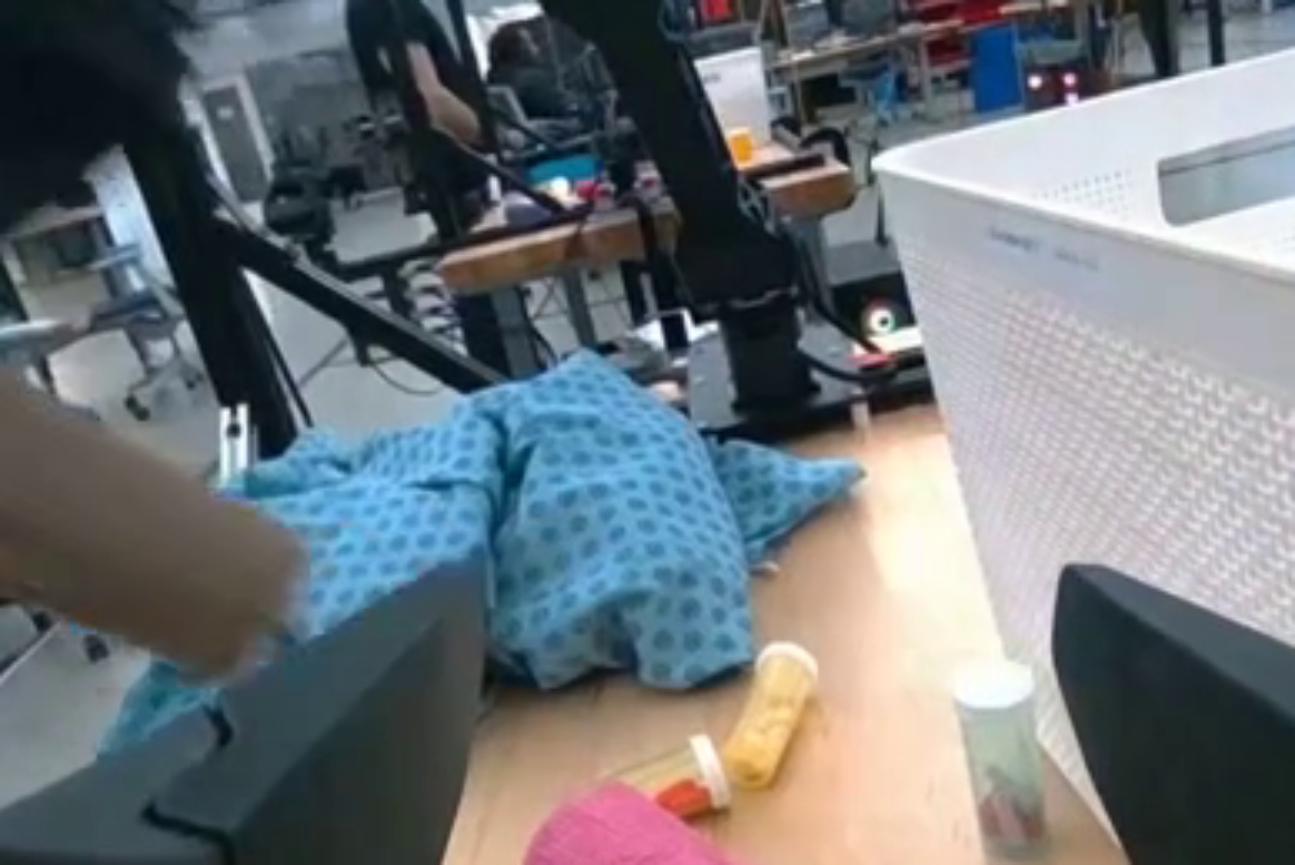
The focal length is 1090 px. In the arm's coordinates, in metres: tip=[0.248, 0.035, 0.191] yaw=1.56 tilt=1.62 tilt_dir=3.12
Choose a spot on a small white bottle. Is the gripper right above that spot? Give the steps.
Small white bottle: pixel (999, 759)
Spot straight below the gripper: below the image
Error right in the image: about 0.051 m
Error up in the image: about 0.192 m
Image right, in the arm's axes = (cos(yaw), sin(yaw)) = (cos(1.56), sin(1.56)) = (0.011, 1.000)
Image up, in the arm's axes = (-sin(yaw), cos(yaw)) = (-1.000, 0.011)
Move = error right * image right + error up * image up = 0.051 * (0.011, 1.000) + 0.192 * (-1.000, 0.011) = (-0.191, 0.053) m
Goal = tip + move = (0.248, 0.035) + (-0.191, 0.053) = (0.057, 0.088) m
Length of the move = sqrt((-0.191)^2 + 0.053^2) = 0.198 m
Lined up (within 0.02 m)? 0.198 >= 0.02, so no
